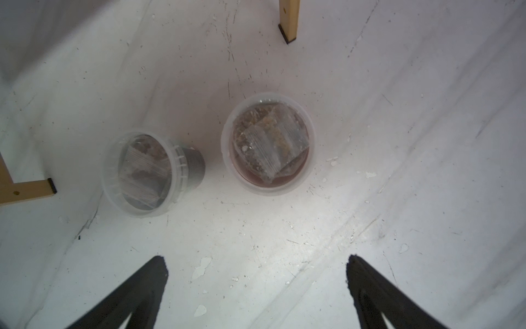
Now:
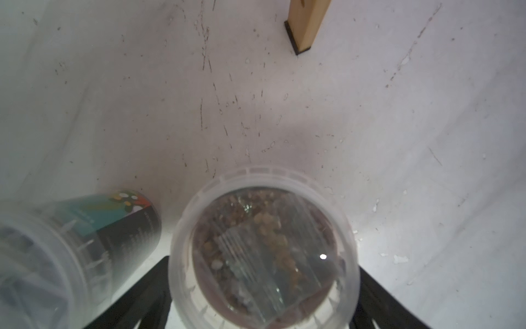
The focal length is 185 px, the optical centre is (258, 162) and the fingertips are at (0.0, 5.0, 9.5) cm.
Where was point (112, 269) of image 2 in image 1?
[187, 168]
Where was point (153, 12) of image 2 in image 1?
[197, 29]
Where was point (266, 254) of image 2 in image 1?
[270, 138]
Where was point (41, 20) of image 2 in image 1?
[131, 42]
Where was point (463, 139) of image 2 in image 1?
[406, 85]
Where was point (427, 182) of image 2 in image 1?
[383, 117]
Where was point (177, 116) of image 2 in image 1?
[214, 91]
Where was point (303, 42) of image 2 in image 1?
[290, 34]
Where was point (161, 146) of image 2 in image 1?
[204, 112]
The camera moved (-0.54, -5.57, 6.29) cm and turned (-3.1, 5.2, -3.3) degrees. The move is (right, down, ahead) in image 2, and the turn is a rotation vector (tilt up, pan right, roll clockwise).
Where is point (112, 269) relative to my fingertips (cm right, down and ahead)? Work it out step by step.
In image 1: (187, 168)
Lens distortion: small
With the camera's turn undone = (187, 168) rotated by (3.1, -5.2, 3.3) degrees = (167, 153)
Disparity in y = 153 − 269 = -116 px
Pixels from centre = 153 − 162 = -9 px
Depth = (focal length × move down − pixels from centre × move ahead) / disparity = (185 × (-5.57) − (-9) × 6.29) / (-116) = (-1030.45 − (-56.61)) / (-116) = -973.84 / (-116) = 8.4 cm
Right of the camera ≈ -6.6 cm
Down from the camera ≈ 4.6 cm
From the fingertips = (right, down, depth) − fingertips = (-6.6, 4.6, 8.4) − (0.0, 5.0, 9.5) = (-6.6, -0.4, -1.1) cm
Would the fingertips close on that exact spot? no
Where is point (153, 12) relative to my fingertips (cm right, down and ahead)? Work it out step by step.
In image 1: (197, 29)
Lens distortion: small
With the camera's turn undone = (197, 29) rotated by (3.1, -5.2, 3.3) degrees = (183, 4)
Disparity in x = 183 − 153 = 30 px
Pixels from centre = 183 − 258 = -75 px
Depth = (focal length × move right − pixels from centre × move ahead) / disparity = (185 × (-0.54) − (-75) × 6.29) / 30 = (-99.9 − (-471.75)) / 30 = 371.85 / 30 = 12.4 cm
Right of the camera ≈ -7.1 cm
Down from the camera ≈ -9.5 cm
From the fingertips = (right, down, depth) − fingertips = (-7.1, -9.5, 12.4) − (0.0, 5.0, 9.5) = (-7.1, -14.5, 2.9) cm
Would the fingertips close on that exact spot? no
